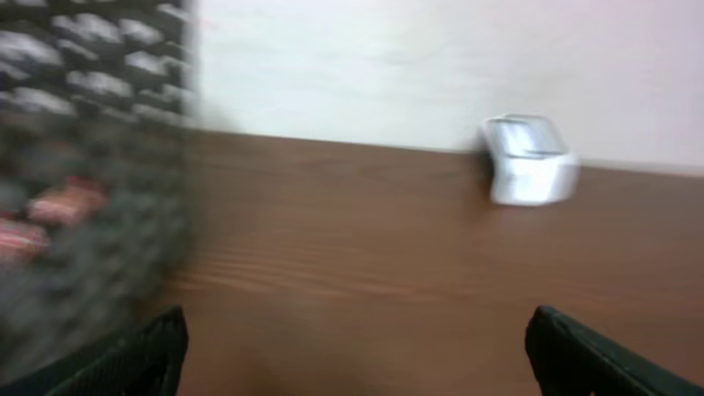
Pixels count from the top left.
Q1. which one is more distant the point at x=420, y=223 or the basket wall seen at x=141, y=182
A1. The point at x=420, y=223

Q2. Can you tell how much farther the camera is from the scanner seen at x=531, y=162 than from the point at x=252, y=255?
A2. 11 centimetres

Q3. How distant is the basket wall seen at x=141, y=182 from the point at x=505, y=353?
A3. 31 centimetres

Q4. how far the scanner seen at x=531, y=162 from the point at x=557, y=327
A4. 43 centimetres

